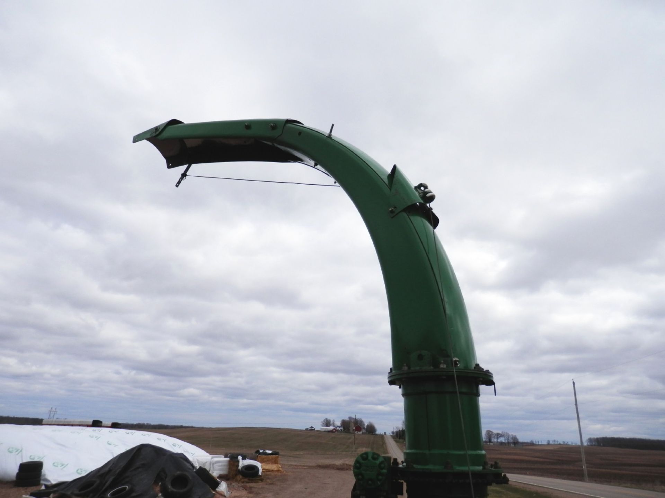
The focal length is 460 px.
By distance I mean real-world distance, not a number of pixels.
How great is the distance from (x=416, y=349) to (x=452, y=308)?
461 millimetres

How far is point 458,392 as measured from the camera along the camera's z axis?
329 centimetres

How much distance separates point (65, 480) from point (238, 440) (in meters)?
50.8

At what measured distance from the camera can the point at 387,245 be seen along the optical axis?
13.1 feet

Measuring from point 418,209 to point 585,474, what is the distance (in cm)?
4034

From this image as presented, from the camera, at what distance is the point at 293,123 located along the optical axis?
5223 mm

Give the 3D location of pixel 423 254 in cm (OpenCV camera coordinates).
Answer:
(75, 4, 382)

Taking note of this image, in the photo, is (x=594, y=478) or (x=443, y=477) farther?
(x=594, y=478)

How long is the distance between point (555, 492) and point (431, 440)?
83.5 feet

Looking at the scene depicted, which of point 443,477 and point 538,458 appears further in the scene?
point 538,458

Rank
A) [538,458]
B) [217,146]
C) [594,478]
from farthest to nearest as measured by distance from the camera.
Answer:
1. [538,458]
2. [594,478]
3. [217,146]

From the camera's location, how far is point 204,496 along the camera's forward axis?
11.9m

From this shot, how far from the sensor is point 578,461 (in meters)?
62.0

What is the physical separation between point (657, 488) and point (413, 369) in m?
39.3

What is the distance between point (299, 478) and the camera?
67.7 feet

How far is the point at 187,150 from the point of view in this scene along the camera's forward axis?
20.9 feet

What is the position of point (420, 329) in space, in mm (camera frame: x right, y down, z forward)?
(678, 625, 3582)

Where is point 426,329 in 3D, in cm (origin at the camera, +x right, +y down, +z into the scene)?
(72, 62, 356)

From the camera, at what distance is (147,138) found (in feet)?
20.9

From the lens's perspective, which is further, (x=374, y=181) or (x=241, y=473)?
(x=241, y=473)

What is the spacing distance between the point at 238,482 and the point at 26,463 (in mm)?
7018

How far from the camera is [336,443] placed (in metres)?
62.3

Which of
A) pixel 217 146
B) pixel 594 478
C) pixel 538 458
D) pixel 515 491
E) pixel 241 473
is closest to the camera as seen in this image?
pixel 217 146
